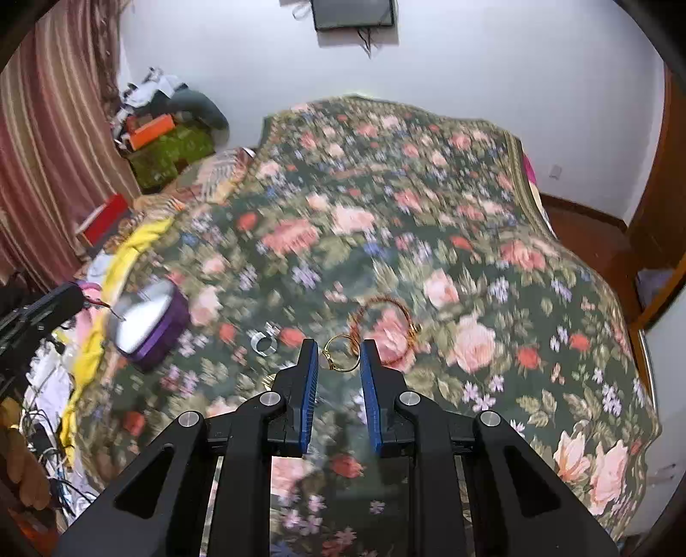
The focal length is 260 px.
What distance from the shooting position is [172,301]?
229 mm

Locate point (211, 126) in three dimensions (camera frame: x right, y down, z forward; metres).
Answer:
(-0.805, -1.034, 1.381)

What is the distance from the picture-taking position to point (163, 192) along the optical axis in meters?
0.949

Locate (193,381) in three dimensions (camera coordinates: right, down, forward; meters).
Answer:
(-0.127, 0.089, 0.203)

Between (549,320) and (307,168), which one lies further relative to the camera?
(307,168)

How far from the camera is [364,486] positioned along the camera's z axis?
0.451ft

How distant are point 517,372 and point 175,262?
0.392m

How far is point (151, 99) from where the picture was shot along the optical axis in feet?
3.147

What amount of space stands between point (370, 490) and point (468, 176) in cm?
64.5

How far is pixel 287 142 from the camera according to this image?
0.584 metres

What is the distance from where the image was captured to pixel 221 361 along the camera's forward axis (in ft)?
0.715

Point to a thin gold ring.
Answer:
[341, 353]

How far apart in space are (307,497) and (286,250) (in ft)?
0.757

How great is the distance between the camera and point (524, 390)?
129 mm

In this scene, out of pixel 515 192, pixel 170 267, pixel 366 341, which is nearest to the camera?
pixel 366 341

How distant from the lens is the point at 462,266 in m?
0.242

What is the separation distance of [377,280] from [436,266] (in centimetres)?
6.0

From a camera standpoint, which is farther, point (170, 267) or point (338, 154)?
point (338, 154)
